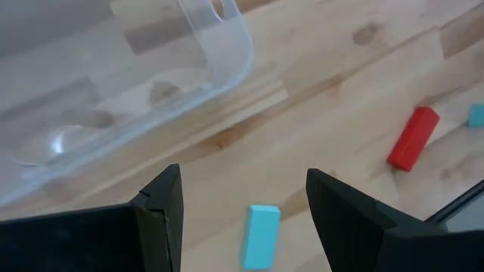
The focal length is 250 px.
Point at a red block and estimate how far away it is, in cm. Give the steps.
Position in the image: (412, 139)
Endpoints: (397, 168), (430, 108)
Size in the image = sqrt((430 - 397)**2 + (168 - 108)**2) = 68 px
True size ~ 7.8 cm
Depth = focal length * true size / size in the image = 250 * 7.8 / 68 = 28.7 cm
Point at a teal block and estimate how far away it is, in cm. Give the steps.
Position in the image: (260, 236)
Endpoints: (244, 235), (277, 241)
Size in the image = sqrt((277 - 244)**2 + (241 - 235)**2) = 34 px
True size ~ 3.4 cm
Depth = focal length * true size / size in the image = 250 * 3.4 / 34 = 25.0 cm
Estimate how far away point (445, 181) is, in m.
0.315
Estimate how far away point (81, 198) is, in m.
0.200
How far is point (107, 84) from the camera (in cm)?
19.4
